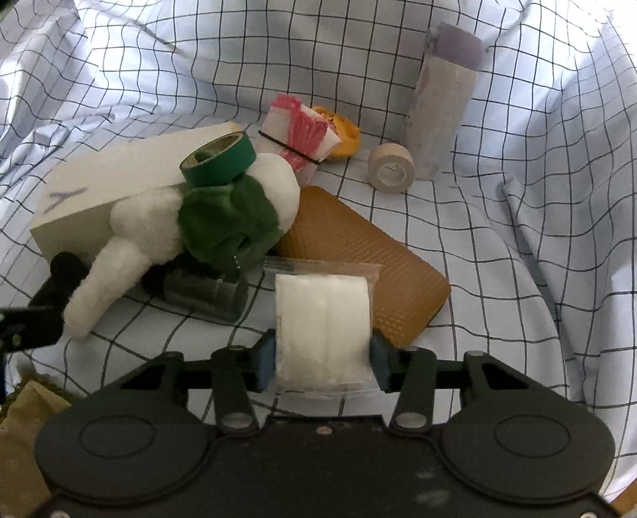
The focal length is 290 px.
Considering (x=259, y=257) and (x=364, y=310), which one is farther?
(x=259, y=257)

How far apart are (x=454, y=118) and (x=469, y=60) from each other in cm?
7.0

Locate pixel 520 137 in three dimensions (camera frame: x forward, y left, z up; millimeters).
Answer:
(308, -257, 165)

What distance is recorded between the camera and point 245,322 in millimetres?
168

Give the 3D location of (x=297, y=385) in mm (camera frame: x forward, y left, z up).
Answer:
(122, 13, -53)

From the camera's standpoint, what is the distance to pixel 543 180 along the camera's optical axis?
267mm

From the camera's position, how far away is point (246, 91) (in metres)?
0.340

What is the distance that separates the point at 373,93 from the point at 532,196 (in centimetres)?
23.1

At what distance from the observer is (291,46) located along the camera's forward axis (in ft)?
0.984

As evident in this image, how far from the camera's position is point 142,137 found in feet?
0.977

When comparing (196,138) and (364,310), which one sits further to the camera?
(196,138)

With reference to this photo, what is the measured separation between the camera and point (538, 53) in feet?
0.765

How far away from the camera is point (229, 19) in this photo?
273mm

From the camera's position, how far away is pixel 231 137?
0.172m

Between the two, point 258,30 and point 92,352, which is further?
point 258,30

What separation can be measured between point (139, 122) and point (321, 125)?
0.929ft

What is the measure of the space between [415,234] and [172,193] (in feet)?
0.654

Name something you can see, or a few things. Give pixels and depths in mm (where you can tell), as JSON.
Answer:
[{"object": "black band", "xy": [290, 148]}, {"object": "tall pale tube", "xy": [442, 104], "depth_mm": 260}, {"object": "beige tape roll", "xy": [392, 169], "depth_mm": 278}, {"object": "checked cloth", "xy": [517, 279], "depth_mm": 216}]
